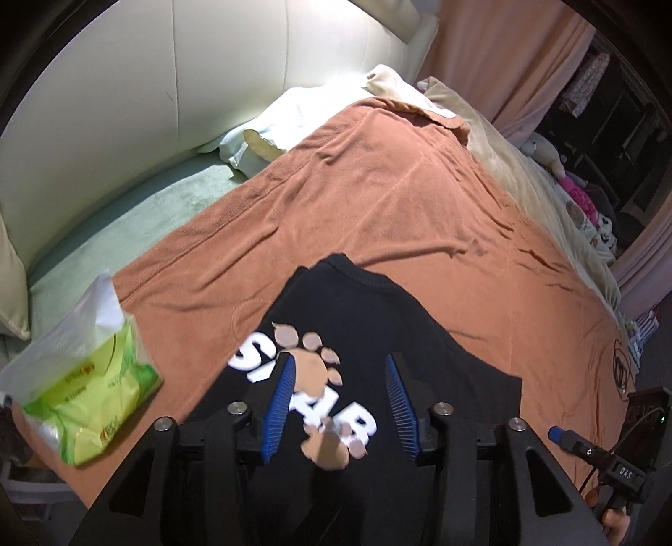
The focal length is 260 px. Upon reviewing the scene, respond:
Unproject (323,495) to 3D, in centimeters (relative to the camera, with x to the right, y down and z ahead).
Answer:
(-0.9, 13.0, 12.5)

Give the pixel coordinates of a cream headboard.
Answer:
(168, 76)

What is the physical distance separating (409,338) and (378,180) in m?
0.242

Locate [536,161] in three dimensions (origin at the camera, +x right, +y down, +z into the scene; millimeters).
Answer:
(1169, -758, 1034)

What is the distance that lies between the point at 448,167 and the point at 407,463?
0.565m

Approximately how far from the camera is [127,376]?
4.94 inches

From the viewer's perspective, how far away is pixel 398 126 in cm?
39.3

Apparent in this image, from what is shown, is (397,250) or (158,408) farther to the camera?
(397,250)

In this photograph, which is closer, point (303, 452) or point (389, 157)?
point (303, 452)

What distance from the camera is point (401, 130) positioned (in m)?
0.391

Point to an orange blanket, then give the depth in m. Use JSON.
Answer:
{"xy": [378, 202], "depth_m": 0.349}

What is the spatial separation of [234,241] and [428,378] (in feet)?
0.799

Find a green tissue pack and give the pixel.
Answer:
(93, 399)

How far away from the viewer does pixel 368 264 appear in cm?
31.9

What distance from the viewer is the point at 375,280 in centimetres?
25.9

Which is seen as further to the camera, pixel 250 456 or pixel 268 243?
pixel 268 243

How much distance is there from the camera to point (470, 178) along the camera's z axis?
56.8 cm

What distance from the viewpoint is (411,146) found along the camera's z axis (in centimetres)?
38.5

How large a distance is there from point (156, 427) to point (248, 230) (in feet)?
0.827

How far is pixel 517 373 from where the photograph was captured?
32.1 centimetres
